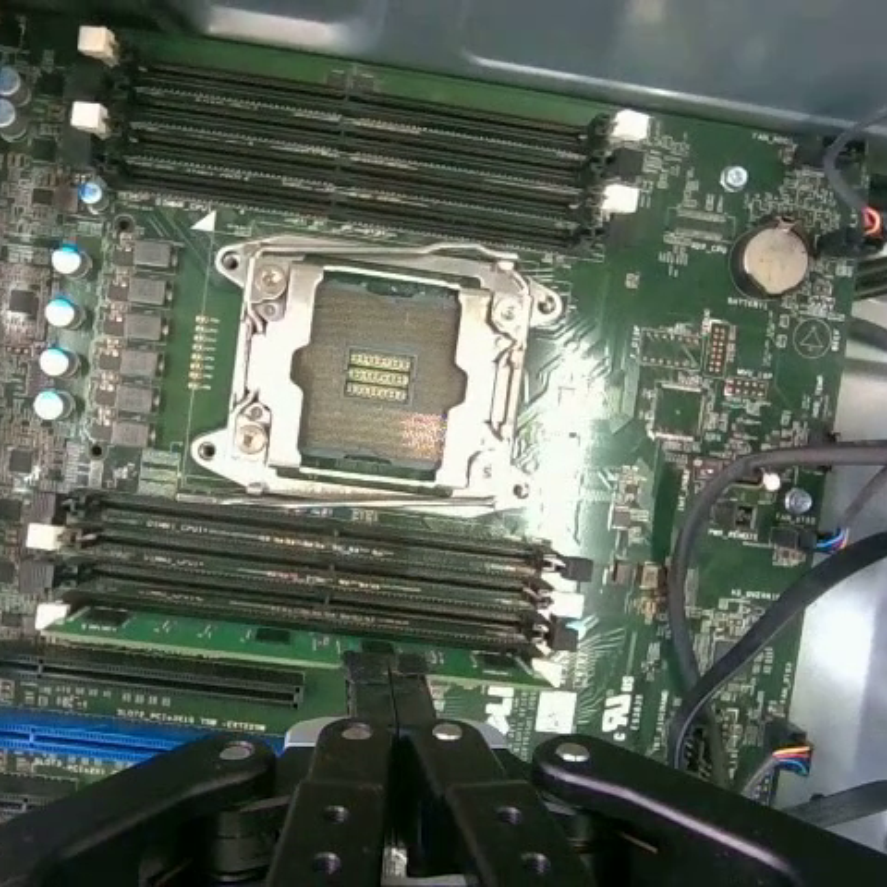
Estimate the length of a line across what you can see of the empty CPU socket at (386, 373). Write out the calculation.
Actual size ≈ 8.3 cm
Opposite edges: (240, 356), (521, 390)
Apparent size = √((521 - 240)² + (390 - 356)²) = 283 px
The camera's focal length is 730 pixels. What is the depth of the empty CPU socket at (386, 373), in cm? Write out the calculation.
Distance = focal length · actual size / apparent size = 730 · 8.3 / 283 = 21.4 cm
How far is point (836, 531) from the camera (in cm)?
20.7
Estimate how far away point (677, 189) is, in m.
0.219
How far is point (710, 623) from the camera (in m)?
0.225
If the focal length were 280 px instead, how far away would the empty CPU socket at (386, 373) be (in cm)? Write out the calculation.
Distance = focal length · actual size / apparent size = 280 · 8.3 / 283 = 8.2 cm
